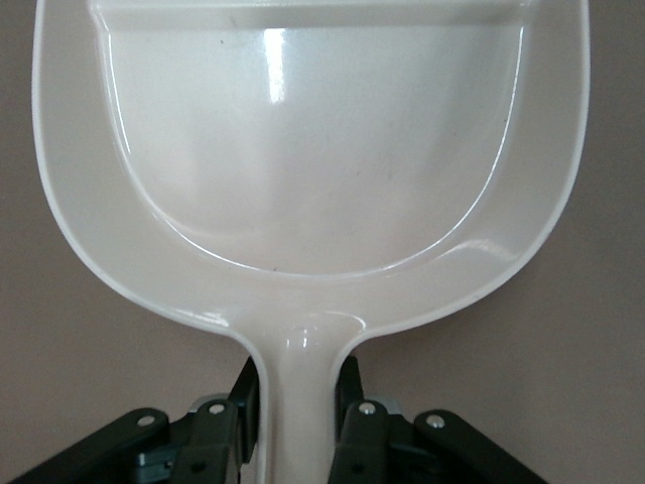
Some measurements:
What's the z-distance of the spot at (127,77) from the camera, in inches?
7.9 in
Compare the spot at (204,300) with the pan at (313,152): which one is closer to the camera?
The spot at (204,300)
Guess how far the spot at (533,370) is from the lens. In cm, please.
20.2 cm
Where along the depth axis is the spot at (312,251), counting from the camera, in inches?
7.8 in
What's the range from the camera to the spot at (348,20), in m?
0.194 m
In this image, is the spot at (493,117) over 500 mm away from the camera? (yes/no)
No
